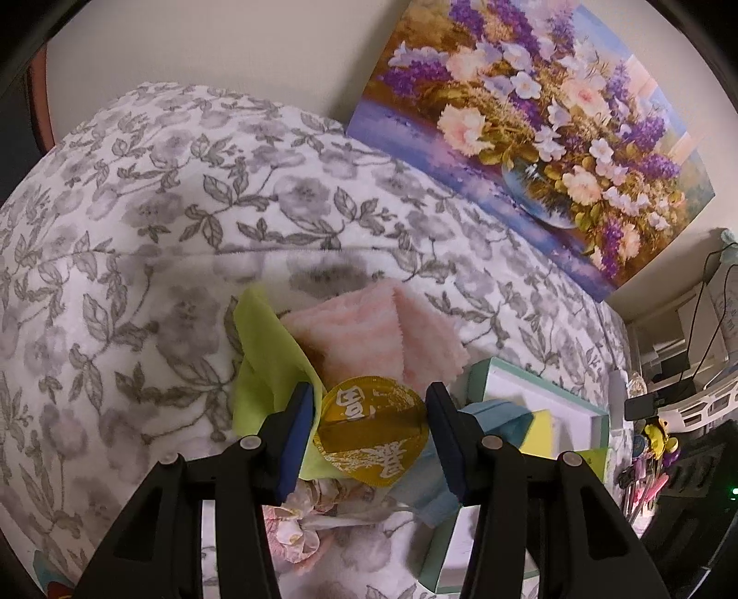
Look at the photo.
- What depth does the camera see the gold disc near column 369, row 429 at (mm)?
= 115
- So how far away from us is the surface at column 145, row 330 in this picture (mm)?
= 179
- Is the surface at column 342, row 300 farther from the camera than the surface at column 272, row 472, or is it the other way around?
= surface at column 342, row 300
- Estimate the camera's range to the surface at column 562, row 264. [mm]
= 424
- Could you estimate how far the surface at column 520, row 416 is from the camera (mm)?
= 136
- How much distance separates the camera from the surface at column 338, row 286 (mm)?
= 258
- distance camera the surface at column 152, row 372
[mm]
= 171
- what is distance between the gold disc near column 369, row 429 and the surface at column 145, row 330
[mm]
= 197
